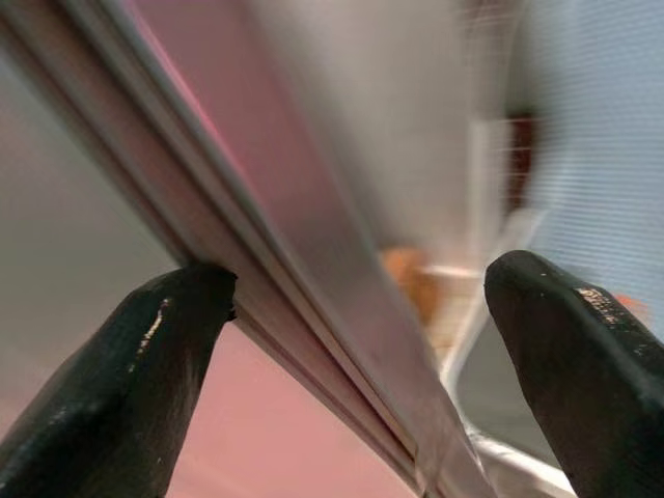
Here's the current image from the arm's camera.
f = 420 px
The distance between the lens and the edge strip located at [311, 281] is 10.5 cm.
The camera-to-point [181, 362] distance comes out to 7.3 cm.
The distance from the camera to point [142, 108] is 7.2 cm.
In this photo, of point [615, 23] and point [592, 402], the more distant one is point [615, 23].
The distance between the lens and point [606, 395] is 6.2 cm.
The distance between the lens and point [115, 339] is 6.4 cm.
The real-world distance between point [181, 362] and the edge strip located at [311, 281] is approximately 4.0 cm.
